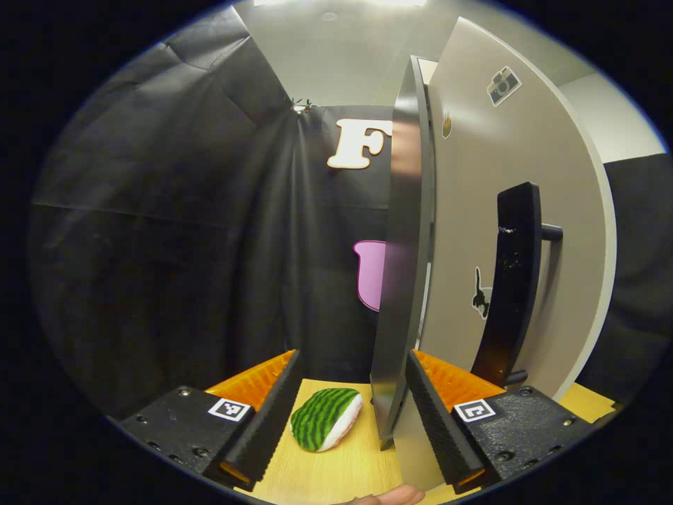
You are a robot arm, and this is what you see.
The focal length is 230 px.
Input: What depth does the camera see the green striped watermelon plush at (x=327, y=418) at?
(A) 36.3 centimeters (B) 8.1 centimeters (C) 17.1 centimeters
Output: A
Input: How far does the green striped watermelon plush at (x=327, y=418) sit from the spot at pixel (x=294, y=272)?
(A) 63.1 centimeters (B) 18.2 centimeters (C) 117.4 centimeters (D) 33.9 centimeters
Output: A
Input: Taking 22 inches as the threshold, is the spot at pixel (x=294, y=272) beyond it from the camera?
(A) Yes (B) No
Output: A
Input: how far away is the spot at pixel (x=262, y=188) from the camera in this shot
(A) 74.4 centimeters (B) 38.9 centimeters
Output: A
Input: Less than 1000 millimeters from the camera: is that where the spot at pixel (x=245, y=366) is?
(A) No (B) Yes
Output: B
